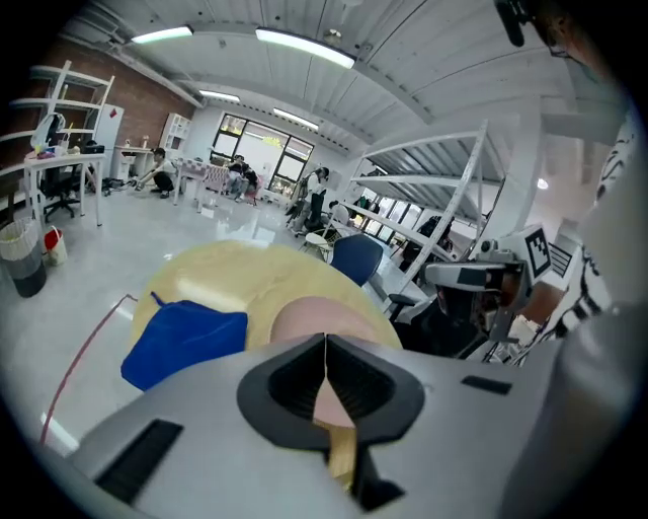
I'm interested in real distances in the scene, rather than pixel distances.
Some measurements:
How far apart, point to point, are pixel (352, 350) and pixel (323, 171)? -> approximately 333.0 cm
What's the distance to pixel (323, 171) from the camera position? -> approximately 285.6 cm
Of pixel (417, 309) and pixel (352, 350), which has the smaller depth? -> pixel (352, 350)
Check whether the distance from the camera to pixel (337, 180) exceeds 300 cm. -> yes
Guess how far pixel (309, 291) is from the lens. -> approximately 39.8 cm
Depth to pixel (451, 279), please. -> approximately 14.5 cm
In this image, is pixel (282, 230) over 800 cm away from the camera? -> no
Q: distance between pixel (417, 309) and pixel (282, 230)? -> approximately 283.3 cm
